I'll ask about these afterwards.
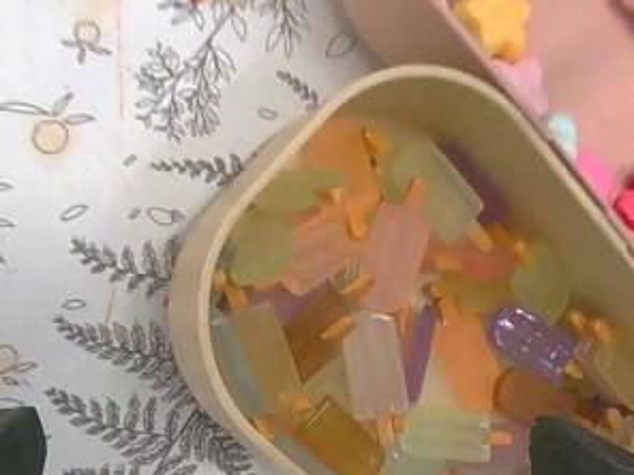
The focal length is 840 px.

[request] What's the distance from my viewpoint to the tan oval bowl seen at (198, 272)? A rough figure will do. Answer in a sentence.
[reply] The tan oval bowl seen at (198, 272) has a depth from the camera of 18 cm.
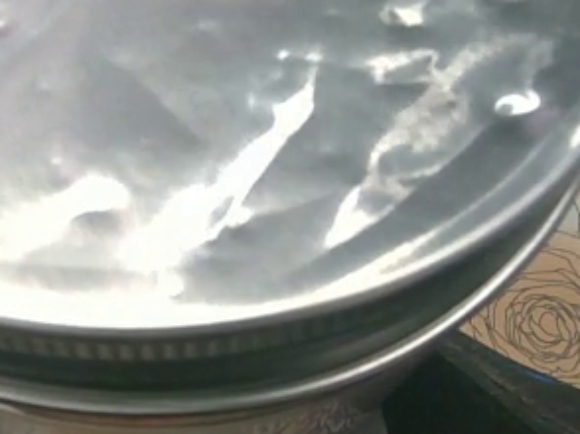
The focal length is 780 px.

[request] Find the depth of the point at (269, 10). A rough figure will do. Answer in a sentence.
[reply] The z-distance from the camera to the point at (269, 10) is 6 cm.
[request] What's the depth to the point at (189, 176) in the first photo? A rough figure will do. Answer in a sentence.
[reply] The camera is separated from the point at (189, 176) in the first photo by 22 cm.
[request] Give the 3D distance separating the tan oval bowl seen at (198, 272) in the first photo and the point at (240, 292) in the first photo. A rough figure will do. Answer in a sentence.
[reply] The estimated distance from the point at (240, 292) in the first photo to the tan oval bowl seen at (198, 272) in the first photo is 2 cm.
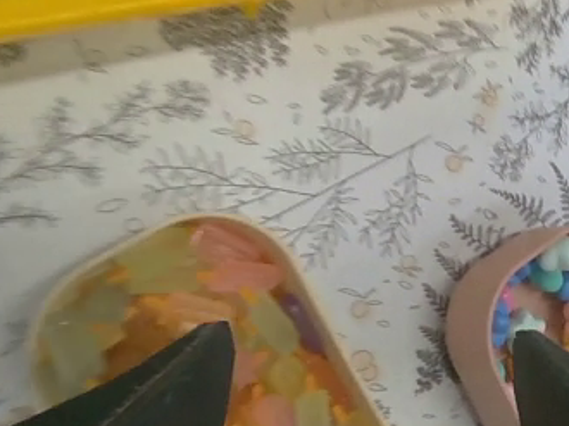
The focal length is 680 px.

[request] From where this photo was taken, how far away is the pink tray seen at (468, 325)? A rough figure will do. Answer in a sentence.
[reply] Looking through the camera, the pink tray seen at (468, 325) is about 30 cm away.
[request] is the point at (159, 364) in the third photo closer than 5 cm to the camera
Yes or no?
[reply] No
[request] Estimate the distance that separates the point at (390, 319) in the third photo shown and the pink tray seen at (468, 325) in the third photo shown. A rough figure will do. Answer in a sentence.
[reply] As the crow flies, the point at (390, 319) in the third photo shown to the pink tray seen at (468, 325) in the third photo shown is 4 cm.
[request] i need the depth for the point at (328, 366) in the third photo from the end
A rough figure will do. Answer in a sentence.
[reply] The depth of the point at (328, 366) in the third photo from the end is 21 cm.
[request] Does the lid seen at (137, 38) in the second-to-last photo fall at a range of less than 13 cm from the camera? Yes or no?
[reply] Yes
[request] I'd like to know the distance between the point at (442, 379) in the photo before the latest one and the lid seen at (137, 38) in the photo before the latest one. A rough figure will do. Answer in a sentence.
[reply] Measured in 3D, the distance from the point at (442, 379) in the photo before the latest one to the lid seen at (137, 38) in the photo before the latest one is 7 cm.
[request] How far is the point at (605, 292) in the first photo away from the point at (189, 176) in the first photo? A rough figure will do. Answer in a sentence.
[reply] Going straight from the point at (605, 292) in the first photo to the point at (189, 176) in the first photo covers 12 cm.
